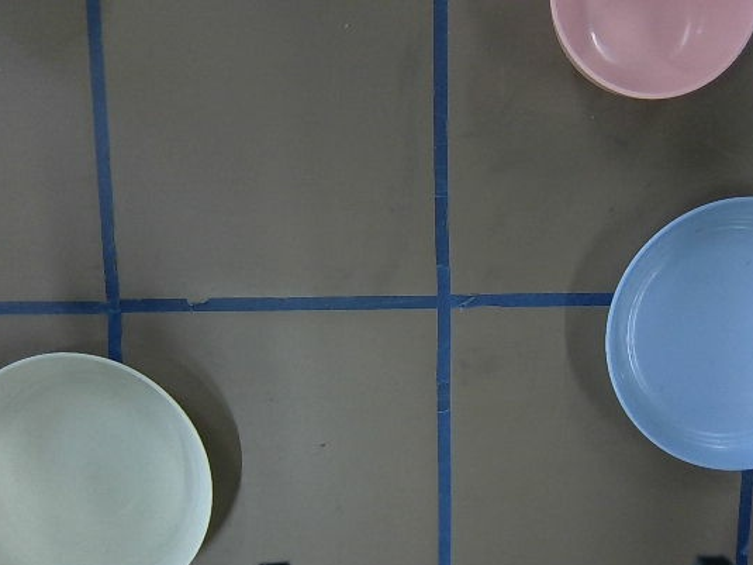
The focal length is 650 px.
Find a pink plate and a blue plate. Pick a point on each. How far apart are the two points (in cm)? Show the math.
Pink plate: at (638, 48), depth ≈ 46.1 cm
Blue plate: at (741, 337), depth ≈ 49.5 cm
Gap across the image ≈ 22.2 cm
Depth gap = 49.5 - 46.1 = 3.4 cm
Straight-line distance = sqrt(gap across the image^2 + depth gap^2) = sqrt(22.2^2 + 3.4^2) = 22.5 cm
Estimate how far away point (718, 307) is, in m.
0.491
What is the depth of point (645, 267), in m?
0.474
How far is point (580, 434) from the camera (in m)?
0.509
